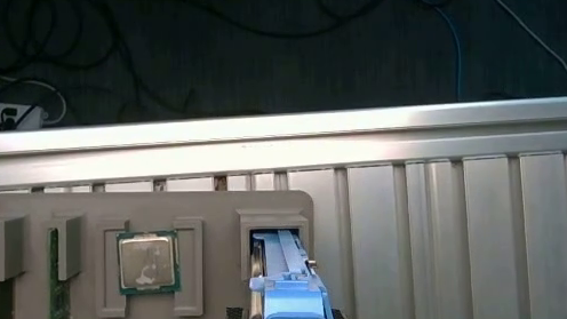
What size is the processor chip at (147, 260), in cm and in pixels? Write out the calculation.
True size ≈ 3.6 cm
Opposite edges: (146, 232), (150, 291)
Size in pixels = sqrt((150 - 146)^2 + (291 - 232)^2) = 59 px
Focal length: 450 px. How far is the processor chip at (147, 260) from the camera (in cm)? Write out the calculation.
Distance = focal length * true size / size in pixels = 450 * 3.6 / 59 = 27.5 cm
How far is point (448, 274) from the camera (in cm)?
30.2
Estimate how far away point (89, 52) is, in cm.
112.0
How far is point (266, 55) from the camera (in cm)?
113.7
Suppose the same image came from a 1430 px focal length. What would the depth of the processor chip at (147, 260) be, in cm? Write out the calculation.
Distance = focal length * true size / size in pixels = 1430 * 3.6 / 59 = 87.3 cm
